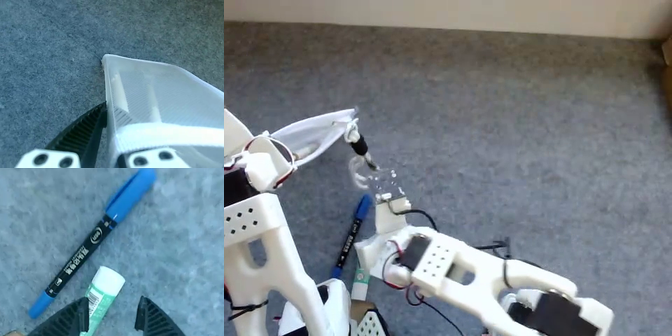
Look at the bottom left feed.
| depth at the blue marker seen at 93,242 | 0.157m. |
| the surface at 154,220 or the surface at 5,324 farther away | The surface at 5,324. |
| dist the surface at 154,220 to the blue marker seen at 93,242 | 0.045m. |
| the surface at 171,253 z-depth | 0.148m. |
| the surface at 171,253–the surface at 130,175 distance | 0.062m. |
| more remote of the surface at 181,215 and the surface at 24,274 | The surface at 24,274. |
| the surface at 130,175 camera distance | 0.158m. |
| the surface at 139,197 ↔ the surface at 24,274 distance | 0.115m. |
